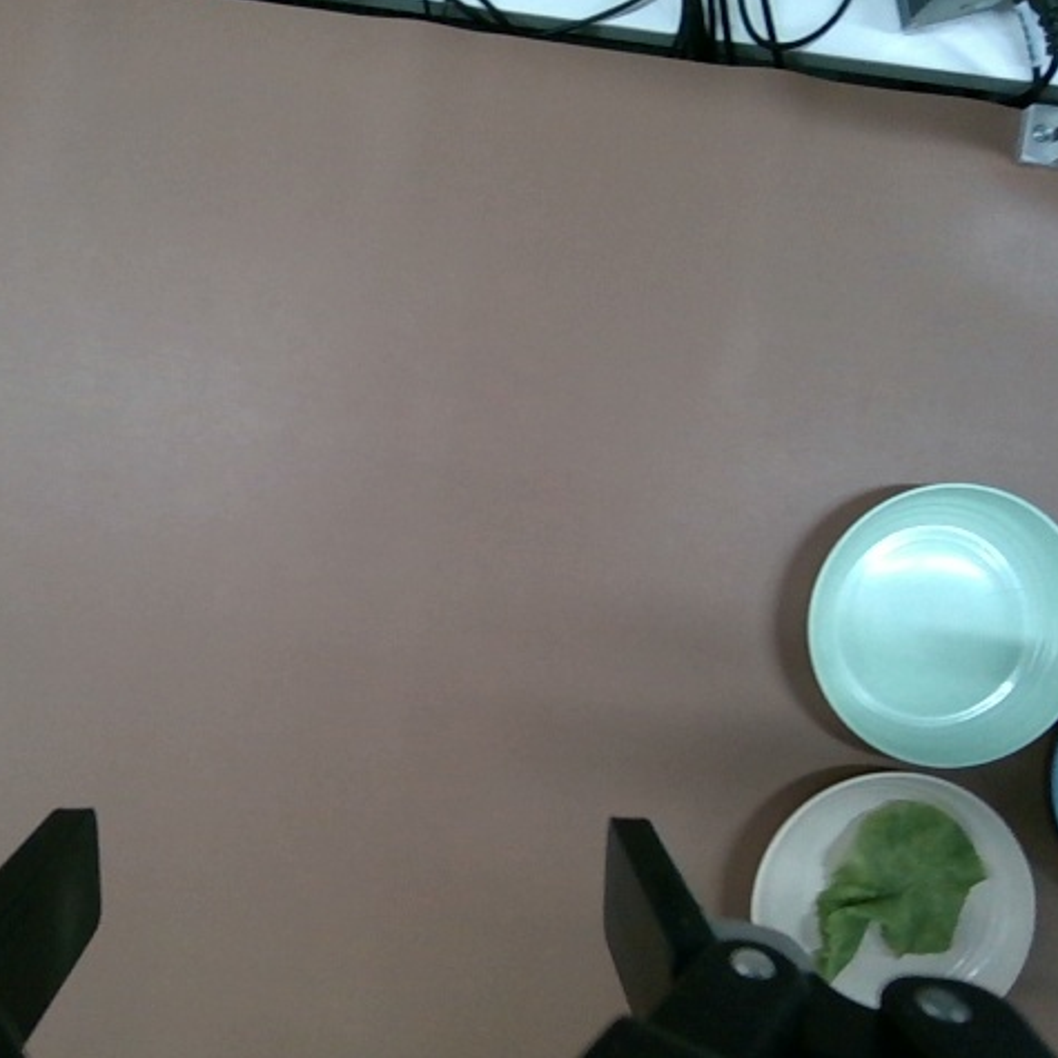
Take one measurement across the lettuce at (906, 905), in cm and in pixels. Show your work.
Physical size ≈ 9.3 cm
Opposite edges: (834, 869), (954, 929)
Size in the image = √((954 − 834)² + (929 − 869)²) = 134 px
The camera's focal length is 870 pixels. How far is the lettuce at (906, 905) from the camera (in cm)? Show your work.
Depth = focal length × physical size / size in the image = 870 × 9.3 / 134 = 60.4 cm
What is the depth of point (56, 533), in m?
0.619
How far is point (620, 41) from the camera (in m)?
0.613
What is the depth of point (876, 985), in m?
0.616
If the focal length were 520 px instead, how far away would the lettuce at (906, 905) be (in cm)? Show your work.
Depth = focal length × physical size / size in the image = 520 × 9.3 / 134 = 36.1 cm
